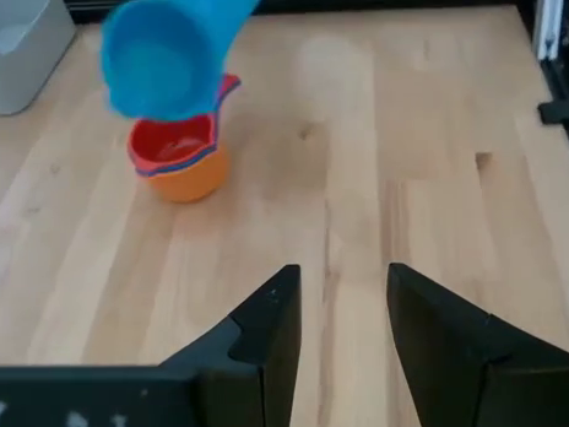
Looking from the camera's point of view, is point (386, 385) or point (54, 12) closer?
point (386, 385)

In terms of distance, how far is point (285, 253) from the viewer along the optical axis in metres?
0.340

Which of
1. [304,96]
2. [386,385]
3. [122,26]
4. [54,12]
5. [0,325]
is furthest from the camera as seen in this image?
[54,12]

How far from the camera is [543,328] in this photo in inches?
10.94

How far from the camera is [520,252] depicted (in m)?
0.312

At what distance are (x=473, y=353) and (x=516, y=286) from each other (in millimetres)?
286

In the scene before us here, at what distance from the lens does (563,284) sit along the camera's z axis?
293 millimetres

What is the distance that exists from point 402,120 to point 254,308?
368 mm

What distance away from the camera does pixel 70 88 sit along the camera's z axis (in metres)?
0.500

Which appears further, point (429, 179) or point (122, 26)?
point (429, 179)

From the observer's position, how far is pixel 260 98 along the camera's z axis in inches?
17.63

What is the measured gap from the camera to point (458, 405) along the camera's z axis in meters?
0.064

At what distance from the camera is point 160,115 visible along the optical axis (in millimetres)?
264

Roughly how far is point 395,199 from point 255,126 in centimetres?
16.9

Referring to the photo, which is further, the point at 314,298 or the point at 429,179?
the point at 429,179

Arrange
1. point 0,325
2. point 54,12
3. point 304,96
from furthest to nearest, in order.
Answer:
point 54,12 > point 304,96 > point 0,325

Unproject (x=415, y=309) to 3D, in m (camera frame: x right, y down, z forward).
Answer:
(0.027, 0.020, 0.081)

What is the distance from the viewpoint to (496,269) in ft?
1.007

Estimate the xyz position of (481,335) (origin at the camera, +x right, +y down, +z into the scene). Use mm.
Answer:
(32, 20, 63)

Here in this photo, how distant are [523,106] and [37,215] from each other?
19.66 inches

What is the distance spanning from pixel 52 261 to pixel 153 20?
239 millimetres

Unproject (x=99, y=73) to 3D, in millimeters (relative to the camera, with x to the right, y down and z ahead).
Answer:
(-230, -175, 510)

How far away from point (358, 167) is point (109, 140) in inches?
10.67
